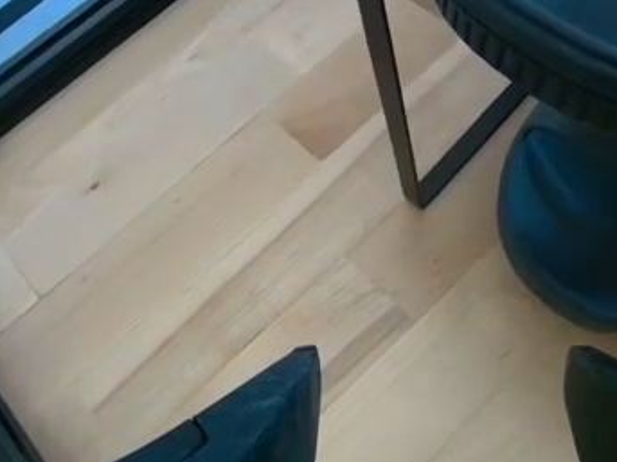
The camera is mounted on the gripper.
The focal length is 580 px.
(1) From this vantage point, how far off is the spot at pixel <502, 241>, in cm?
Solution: 24.5
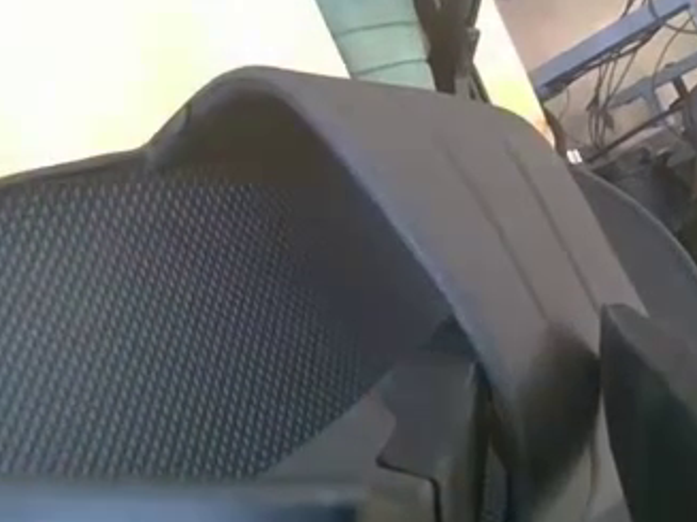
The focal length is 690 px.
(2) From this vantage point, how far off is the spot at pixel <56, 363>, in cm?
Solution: 12.3
